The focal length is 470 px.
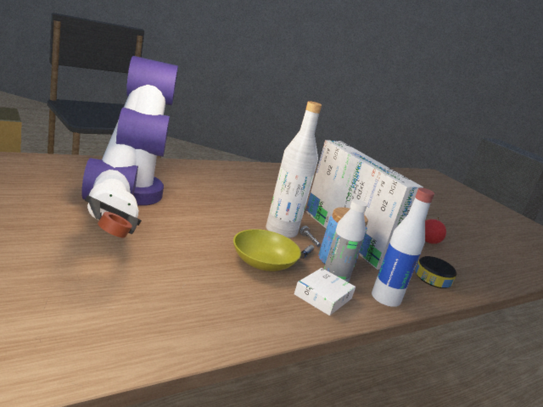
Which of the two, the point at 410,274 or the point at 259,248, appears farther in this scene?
the point at 259,248

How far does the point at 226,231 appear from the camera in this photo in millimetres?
1021

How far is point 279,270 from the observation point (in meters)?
0.919

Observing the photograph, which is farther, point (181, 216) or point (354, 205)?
point (181, 216)

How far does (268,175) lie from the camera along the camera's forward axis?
4.637 feet

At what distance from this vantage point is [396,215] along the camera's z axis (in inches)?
37.90

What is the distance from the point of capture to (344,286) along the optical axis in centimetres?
86.4

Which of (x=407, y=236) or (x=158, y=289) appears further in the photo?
(x=407, y=236)

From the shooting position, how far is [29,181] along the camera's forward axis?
3.384ft

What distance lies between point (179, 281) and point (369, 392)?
1060mm

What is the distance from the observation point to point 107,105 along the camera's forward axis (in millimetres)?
2415

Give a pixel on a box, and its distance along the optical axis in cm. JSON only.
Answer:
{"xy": [366, 184], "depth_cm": 103.4}

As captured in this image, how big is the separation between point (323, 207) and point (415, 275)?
10.80 inches

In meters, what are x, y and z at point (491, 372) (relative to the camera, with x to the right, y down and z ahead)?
(0.884, 0.681, 1.842)

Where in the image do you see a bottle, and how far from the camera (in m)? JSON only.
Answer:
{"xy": [347, 242], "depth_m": 0.880}

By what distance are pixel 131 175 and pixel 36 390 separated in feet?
1.675

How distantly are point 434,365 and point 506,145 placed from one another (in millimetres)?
1109

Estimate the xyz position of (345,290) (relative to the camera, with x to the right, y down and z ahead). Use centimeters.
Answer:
(13.6, 15.9, 85.1)

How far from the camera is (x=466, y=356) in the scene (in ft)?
6.248
